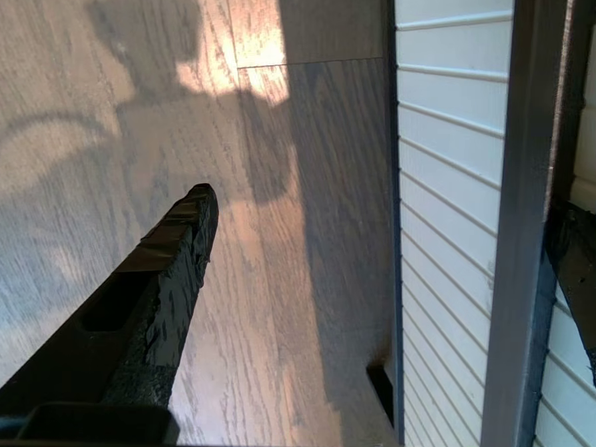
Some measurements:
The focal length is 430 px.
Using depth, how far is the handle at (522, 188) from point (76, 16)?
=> about 32.6 cm
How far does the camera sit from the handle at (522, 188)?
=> about 12.7 cm
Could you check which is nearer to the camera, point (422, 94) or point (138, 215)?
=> point (422, 94)
